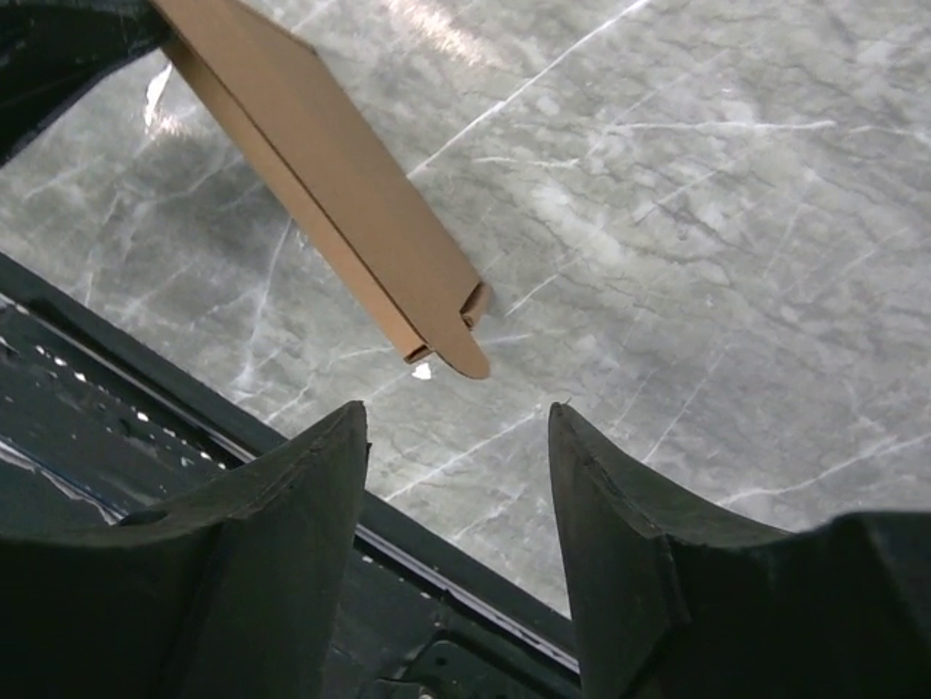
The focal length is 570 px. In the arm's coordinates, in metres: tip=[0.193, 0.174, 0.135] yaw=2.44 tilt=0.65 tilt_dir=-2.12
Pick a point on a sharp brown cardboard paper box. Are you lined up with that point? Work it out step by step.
Sharp brown cardboard paper box: pixel (264, 83)
Spot straight below the gripper: (497, 322)
Gap right in the picture ≈ -0.064 m
Gap up in the picture ≈ 0.090 m
Picture right, in the arm's axes = (cos(yaw), sin(yaw)) = (cos(2.44), sin(2.44)) = (-0.764, 0.645)
Picture up, in the arm's axes = (-sin(yaw), cos(yaw)) = (-0.645, -0.764)
Move = gap right · picture right + gap up · picture up = -0.064 · (-0.764, 0.645) + 0.090 · (-0.645, -0.764) = (-0.009, -0.110) m
Target = tip + move = (0.193, 0.174) + (-0.009, -0.110) = (0.184, 0.064) m
Distance to move = √((-0.009)² + (-0.110)²) = 0.110 m
Lined up (within 0.02 m)? 0.110 ≥ 0.02, so no
